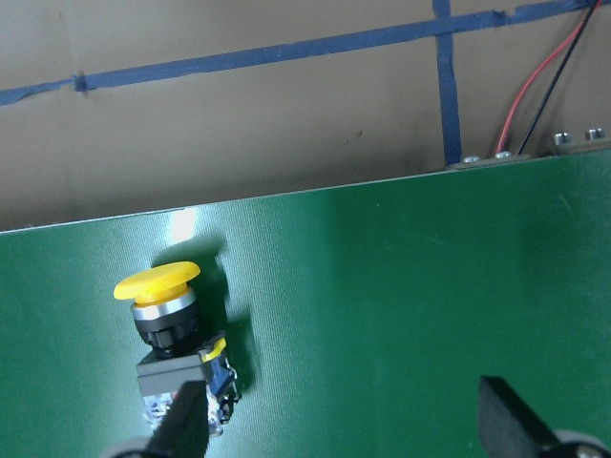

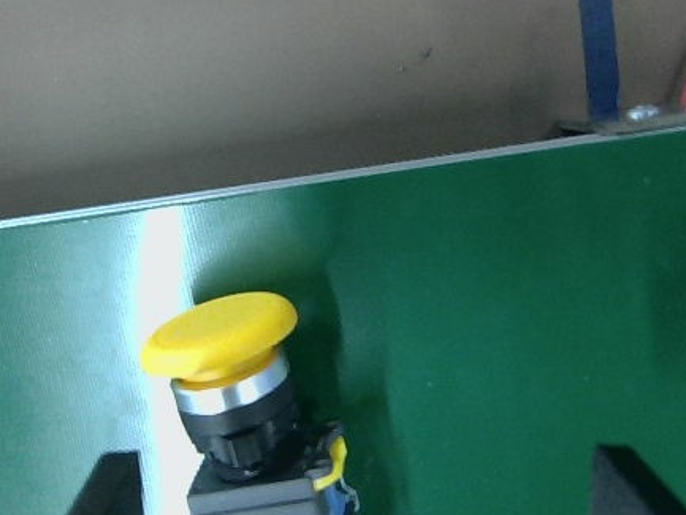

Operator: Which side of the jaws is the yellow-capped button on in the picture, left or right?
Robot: Left.
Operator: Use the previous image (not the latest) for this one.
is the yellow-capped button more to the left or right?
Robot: Left.
